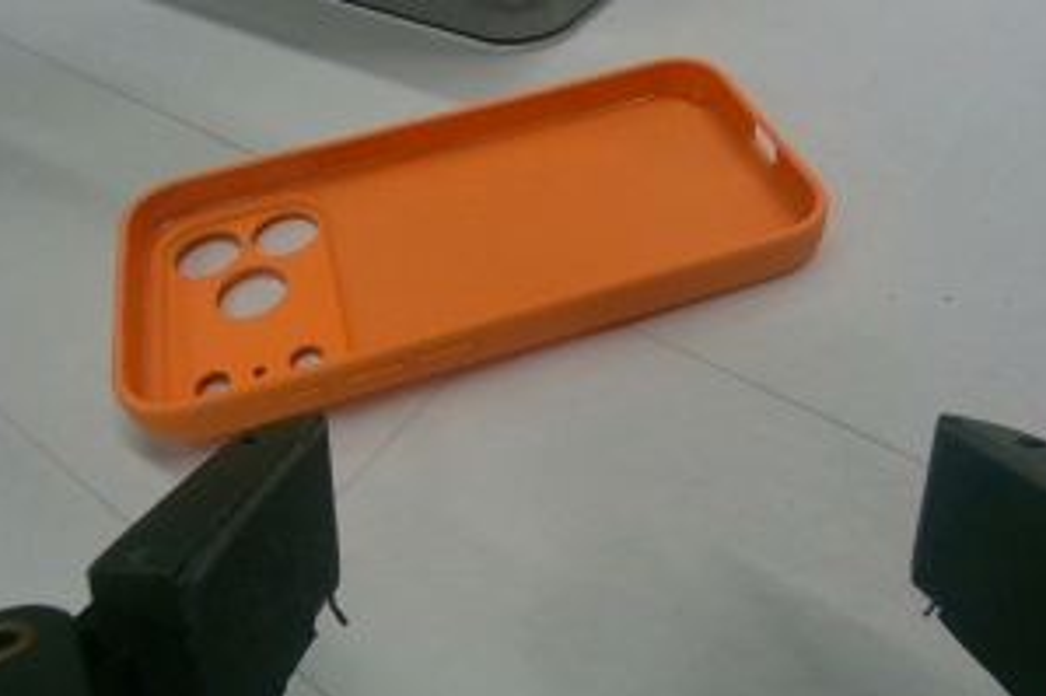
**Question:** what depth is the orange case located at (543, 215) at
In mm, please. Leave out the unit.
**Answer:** 182

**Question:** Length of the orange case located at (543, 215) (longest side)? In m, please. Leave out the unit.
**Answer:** 0.156

